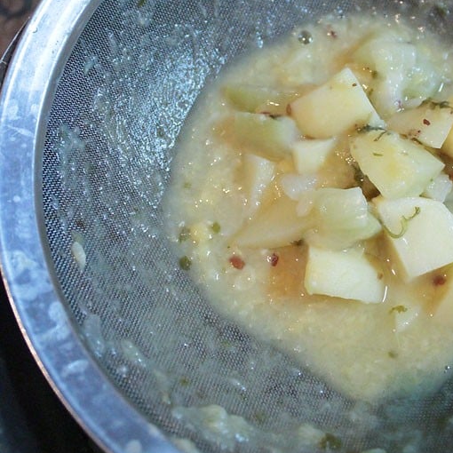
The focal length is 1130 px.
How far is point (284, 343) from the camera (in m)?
0.336
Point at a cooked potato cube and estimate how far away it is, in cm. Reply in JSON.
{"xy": [421, 234], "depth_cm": 33.4}
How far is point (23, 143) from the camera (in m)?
0.308
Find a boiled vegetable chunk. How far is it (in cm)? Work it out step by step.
Location: (393, 162)
Edge pixels: (349, 141), (433, 179)
Apparent size = √((433 - 349)² + (179 - 141)²) = 92 px
Real size ≈ 2.8 cm
Distance = focal length × real size / apparent size = 1130 × 2.8 / 92 = 34.4 cm
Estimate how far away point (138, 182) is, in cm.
35.4
